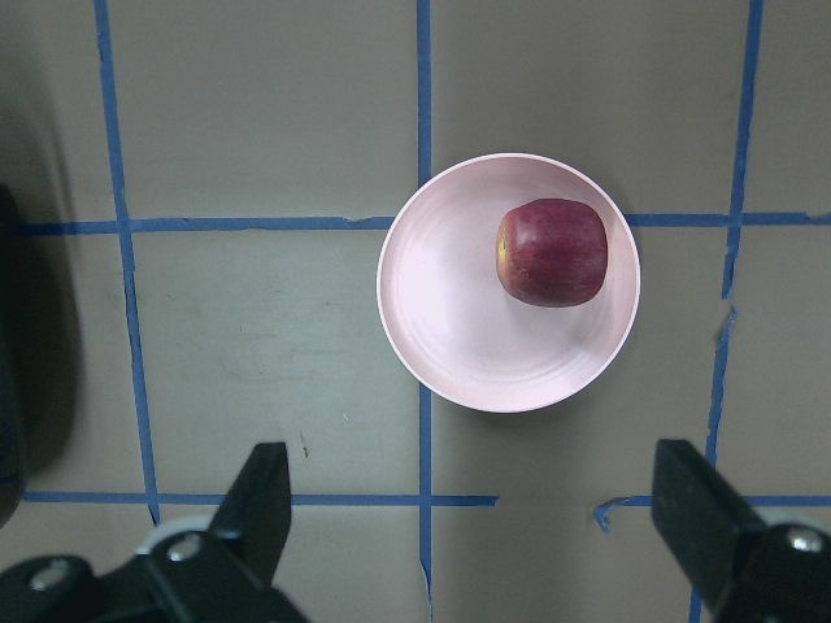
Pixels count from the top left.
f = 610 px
Tell me the along-axis distance from the gripper's tips to the plate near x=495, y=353. Reply in plain English. The plate: 0.320 m.
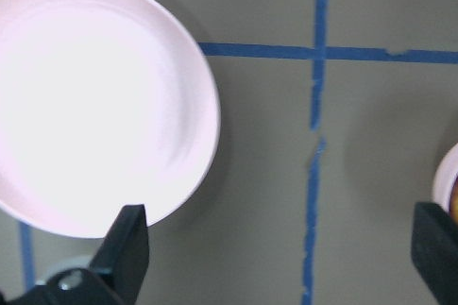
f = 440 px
Tell me the along-axis distance from the gripper's tips to the plate near x=80, y=107. Reply in plain English. The plate near x=80, y=107: 0.182 m.
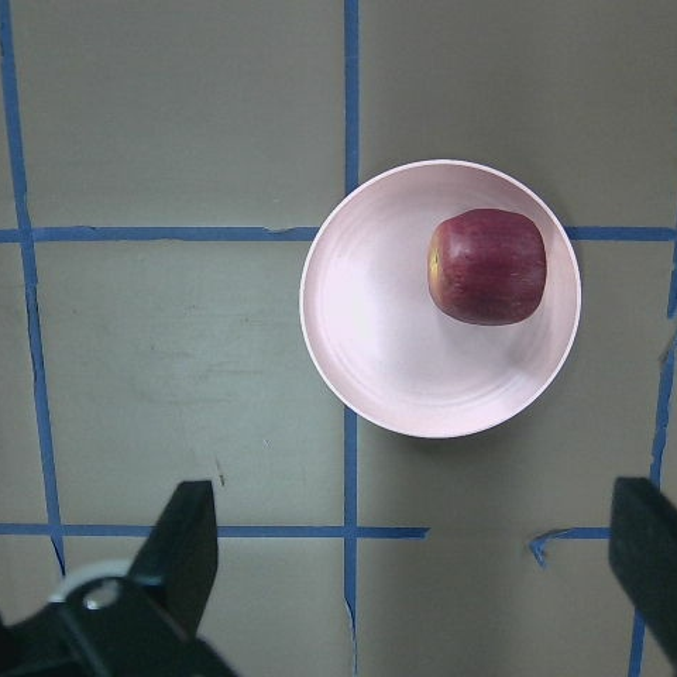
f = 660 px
Tell me the along-axis distance from the gripper's tips to the plate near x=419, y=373. Reply in plain English. The plate: 0.328 m.
